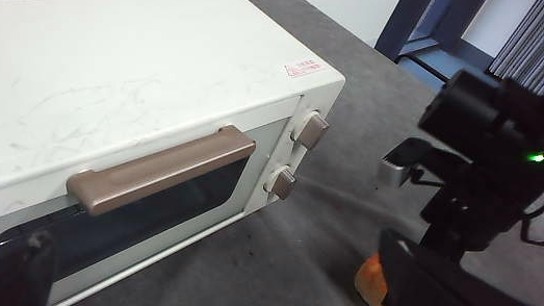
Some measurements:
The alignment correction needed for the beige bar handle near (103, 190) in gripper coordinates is 6.8 centimetres to the left and 5.7 centimetres down.
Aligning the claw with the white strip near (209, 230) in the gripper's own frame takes 1.1 centimetres to the left and 19.5 centimetres down.
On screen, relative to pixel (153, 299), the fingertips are higher.
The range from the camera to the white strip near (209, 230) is 48.6 centimetres.
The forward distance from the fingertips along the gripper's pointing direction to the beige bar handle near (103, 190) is 13.9 centimetres.
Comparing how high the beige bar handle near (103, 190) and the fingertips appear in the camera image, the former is higher.
